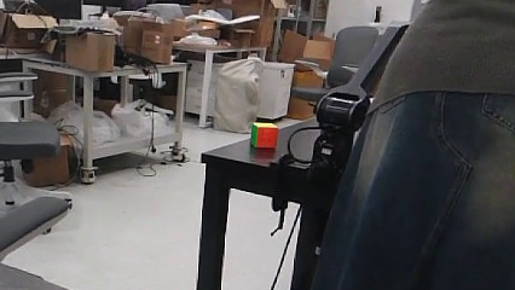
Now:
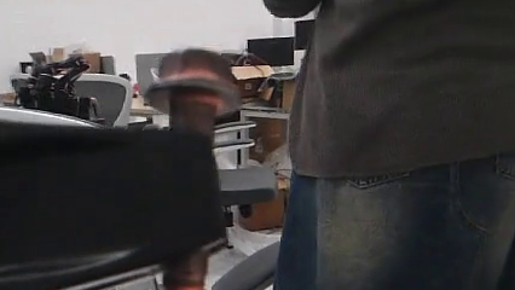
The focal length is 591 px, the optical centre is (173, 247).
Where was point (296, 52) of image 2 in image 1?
[84, 7]
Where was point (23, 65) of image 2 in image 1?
out of view
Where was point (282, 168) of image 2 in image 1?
[66, 124]
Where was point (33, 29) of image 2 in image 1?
out of view
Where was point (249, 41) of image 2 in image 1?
out of view
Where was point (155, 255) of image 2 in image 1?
moved
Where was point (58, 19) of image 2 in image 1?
out of view
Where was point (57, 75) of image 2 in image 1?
out of view
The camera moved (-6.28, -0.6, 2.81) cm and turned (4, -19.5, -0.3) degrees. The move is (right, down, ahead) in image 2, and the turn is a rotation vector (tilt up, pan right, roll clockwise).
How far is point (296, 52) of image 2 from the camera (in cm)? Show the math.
In image 1: (84, 7)
Lens distortion: small
With the camera's turn undone = (84, 7) rotated by (-4, 19.5, 0.3) degrees = (288, 53)
Disparity in x = 288 - 296 = -8 px, too small to triangulate
Estimated depth: about 599.0 cm
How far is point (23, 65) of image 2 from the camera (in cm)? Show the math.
In image 1: out of view, so can't triangulate
Estimated depth: about 467.9 cm
